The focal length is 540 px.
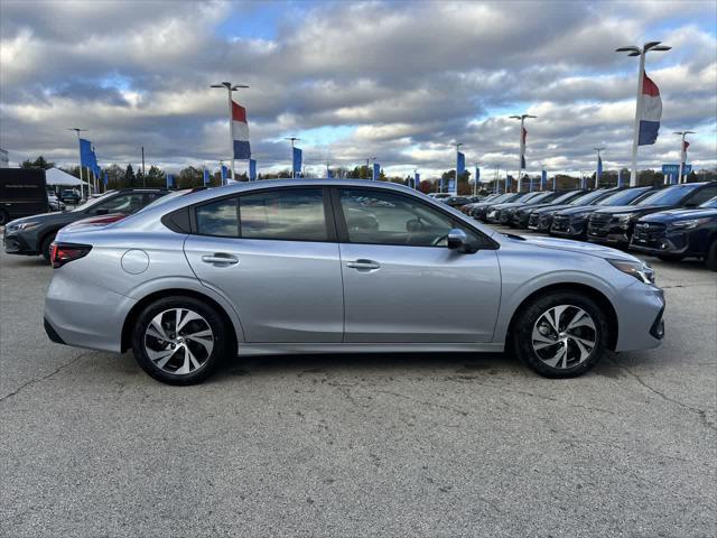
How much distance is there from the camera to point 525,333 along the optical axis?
420 cm

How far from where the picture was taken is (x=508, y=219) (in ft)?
74.3

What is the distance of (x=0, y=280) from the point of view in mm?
9234

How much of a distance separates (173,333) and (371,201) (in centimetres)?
183

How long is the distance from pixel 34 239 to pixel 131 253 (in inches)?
306

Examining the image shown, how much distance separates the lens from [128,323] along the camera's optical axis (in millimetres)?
4043

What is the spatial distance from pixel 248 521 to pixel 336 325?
1803 mm

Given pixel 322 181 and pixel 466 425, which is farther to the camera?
pixel 322 181

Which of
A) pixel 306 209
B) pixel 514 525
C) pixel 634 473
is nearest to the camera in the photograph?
pixel 514 525

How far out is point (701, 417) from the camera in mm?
3617

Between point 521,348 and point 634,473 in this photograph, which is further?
point 521,348

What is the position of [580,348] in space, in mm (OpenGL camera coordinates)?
(1765, -627, -4246)

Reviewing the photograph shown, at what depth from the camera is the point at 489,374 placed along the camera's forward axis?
4402mm

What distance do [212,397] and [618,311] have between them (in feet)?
10.6

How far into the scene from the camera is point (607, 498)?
2668 millimetres

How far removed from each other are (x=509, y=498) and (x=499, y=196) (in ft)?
99.9

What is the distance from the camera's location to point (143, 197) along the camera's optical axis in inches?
441

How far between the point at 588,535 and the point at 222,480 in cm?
180

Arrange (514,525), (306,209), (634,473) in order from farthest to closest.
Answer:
(306,209), (634,473), (514,525)

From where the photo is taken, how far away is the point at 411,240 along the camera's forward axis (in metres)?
4.20

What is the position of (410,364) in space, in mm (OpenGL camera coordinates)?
(450, -827, -4621)

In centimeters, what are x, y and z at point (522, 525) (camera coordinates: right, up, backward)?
(75, -118, -246)

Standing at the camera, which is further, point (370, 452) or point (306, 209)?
point (306, 209)
